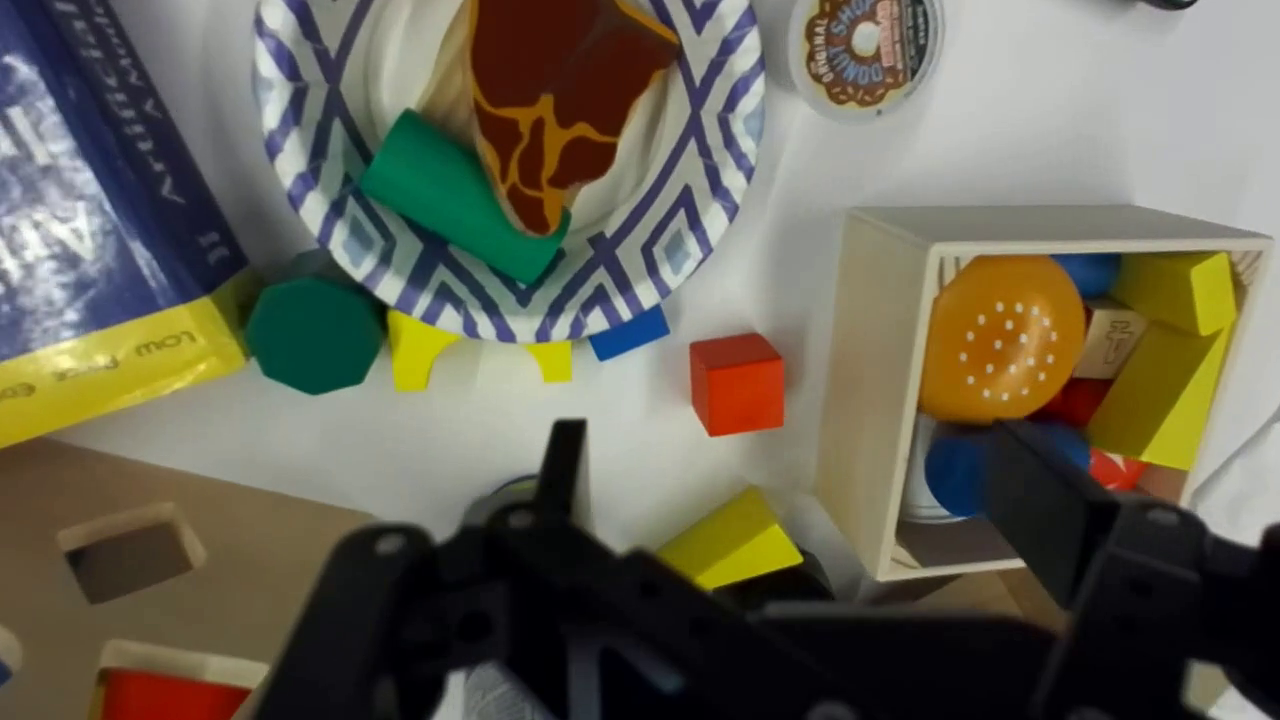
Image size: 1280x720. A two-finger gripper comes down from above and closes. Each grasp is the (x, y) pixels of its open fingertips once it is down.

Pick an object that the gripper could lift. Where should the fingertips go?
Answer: [[665, 386], [791, 365]]

